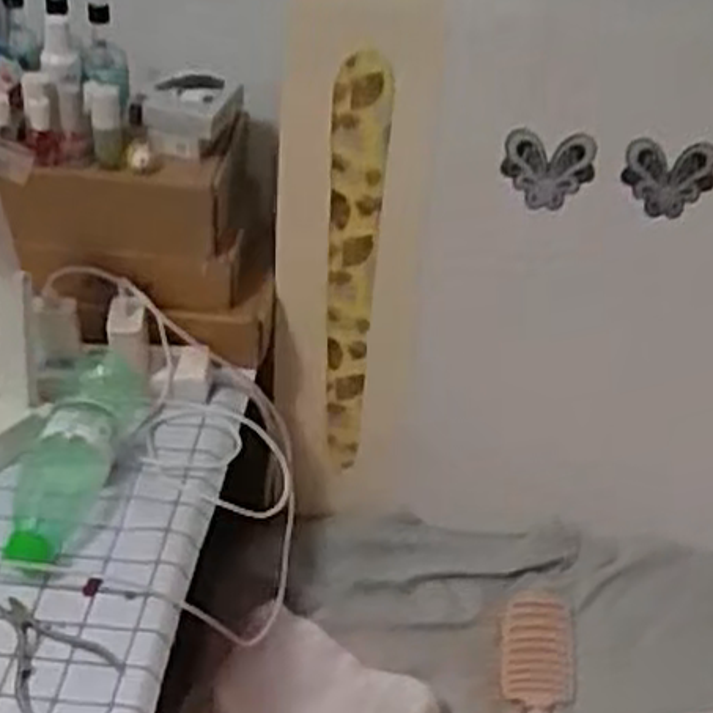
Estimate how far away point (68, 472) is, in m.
0.89
